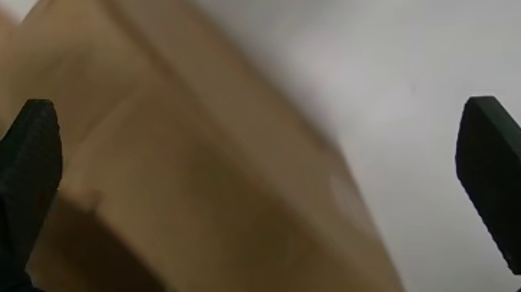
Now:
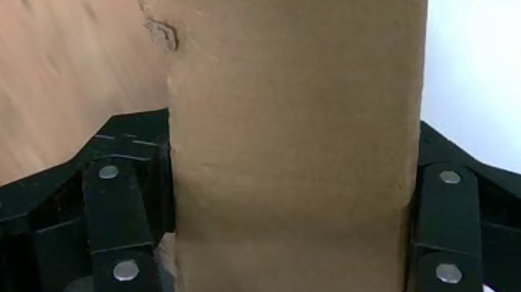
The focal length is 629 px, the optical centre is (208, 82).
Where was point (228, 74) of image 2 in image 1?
moved
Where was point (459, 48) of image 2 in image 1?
out of view
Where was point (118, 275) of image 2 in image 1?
on the gripper
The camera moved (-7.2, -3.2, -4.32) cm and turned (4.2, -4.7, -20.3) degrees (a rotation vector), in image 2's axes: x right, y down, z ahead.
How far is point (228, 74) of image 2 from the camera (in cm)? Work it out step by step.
Same point in image 1: it moved, so can't triangulate
Estimated depth ~ 12.2 cm
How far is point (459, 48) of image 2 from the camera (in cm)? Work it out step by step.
Same point in image 1: out of view, so can't triangulate
Estimated depth ~ 46.8 cm
